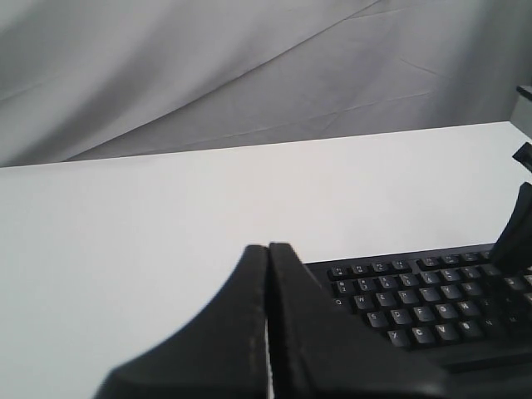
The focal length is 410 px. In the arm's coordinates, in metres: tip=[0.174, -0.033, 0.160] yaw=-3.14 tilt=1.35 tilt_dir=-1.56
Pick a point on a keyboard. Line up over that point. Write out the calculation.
Keyboard: at (416, 308)
Spot straight below the gripper: below the picture
Gap right in the picture ≈ 0.116 m
Gap up in the picture ≈ 0.140 m
Picture right, in the arm's axes = (cos(yaw), sin(yaw)) = (cos(-3.14), sin(-3.14)) = (-1.000, -0.002)
Picture up, in the arm's axes = (-sin(yaw), cos(yaw)) = (0.002, -1.000)
Move = gap right * picture right + gap up * picture up = 0.116 * (-1.000, -0.002) + 0.140 * (0.002, -1.000) = (-0.116, -0.140) m
Target = tip + move = (0.174, -0.033) + (-0.116, -0.140) = (0.058, -0.173) m
Length of the move = sqrt((-0.116)^2 + (-0.140)^2) = 0.182 m
Lined up before the move (within 0.02 m)? 0.182 >= 0.02, so no
